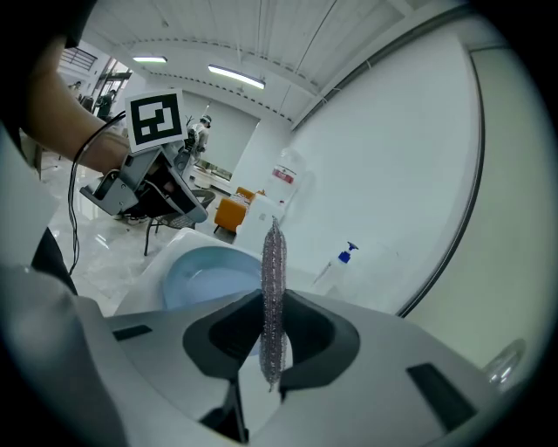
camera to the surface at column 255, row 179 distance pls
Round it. The surface at column 255, row 179 lies at roughly 357cm from the camera.
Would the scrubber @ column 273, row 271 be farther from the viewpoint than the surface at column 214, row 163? nope
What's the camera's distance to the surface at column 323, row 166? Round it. The z-distance from the camera to the surface at column 323, row 166 is 92cm.
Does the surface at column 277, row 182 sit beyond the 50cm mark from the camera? yep
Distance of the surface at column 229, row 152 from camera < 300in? yep
